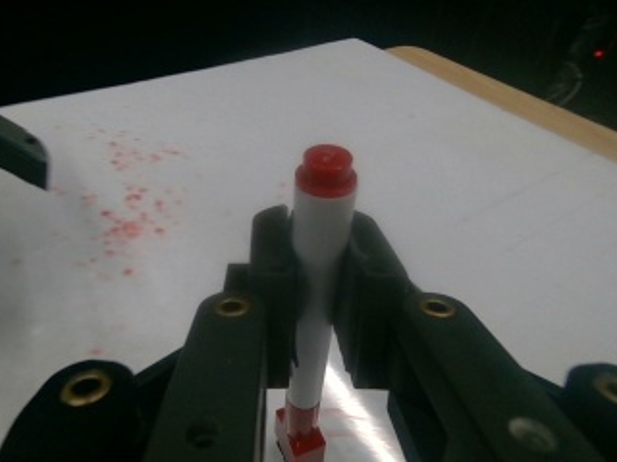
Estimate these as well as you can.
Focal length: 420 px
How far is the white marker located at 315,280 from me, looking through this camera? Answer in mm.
89 mm.

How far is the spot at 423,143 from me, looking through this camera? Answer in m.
0.323 m.

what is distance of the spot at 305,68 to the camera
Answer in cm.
41.1 cm.

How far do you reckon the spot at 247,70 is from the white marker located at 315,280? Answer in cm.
35.5 cm.

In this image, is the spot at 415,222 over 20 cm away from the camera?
Yes.

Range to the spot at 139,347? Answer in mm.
174 mm.

